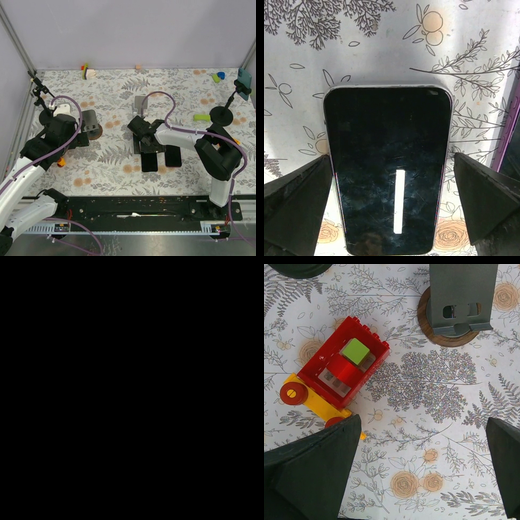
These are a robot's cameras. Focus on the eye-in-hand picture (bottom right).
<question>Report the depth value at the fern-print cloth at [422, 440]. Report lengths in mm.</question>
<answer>approximately 325 millimeters</answer>
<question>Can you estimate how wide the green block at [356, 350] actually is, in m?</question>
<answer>approximately 0.028 meters</answer>
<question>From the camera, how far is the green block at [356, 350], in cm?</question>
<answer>approximately 28.7 centimeters</answer>
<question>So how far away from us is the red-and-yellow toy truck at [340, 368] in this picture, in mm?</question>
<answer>approximately 290 millimeters</answer>
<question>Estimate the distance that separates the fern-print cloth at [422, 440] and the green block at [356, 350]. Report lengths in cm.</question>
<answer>approximately 15.0 centimeters</answer>
